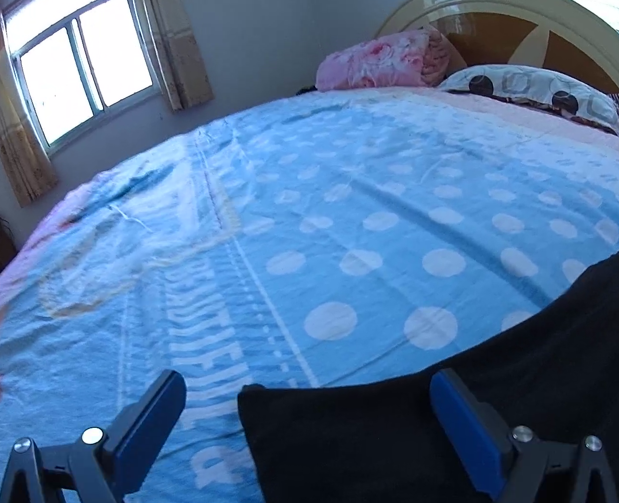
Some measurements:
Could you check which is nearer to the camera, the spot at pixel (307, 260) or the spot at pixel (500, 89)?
Going with the spot at pixel (307, 260).
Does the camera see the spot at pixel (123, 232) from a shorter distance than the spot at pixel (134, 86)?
yep
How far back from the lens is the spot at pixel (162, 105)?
Around 170 cm.
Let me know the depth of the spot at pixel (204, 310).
Looks like 20 cm.
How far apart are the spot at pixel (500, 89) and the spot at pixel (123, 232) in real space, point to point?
~98 cm
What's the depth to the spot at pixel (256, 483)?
10 cm.
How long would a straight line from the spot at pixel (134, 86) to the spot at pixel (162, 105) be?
They're about 30 cm apart.
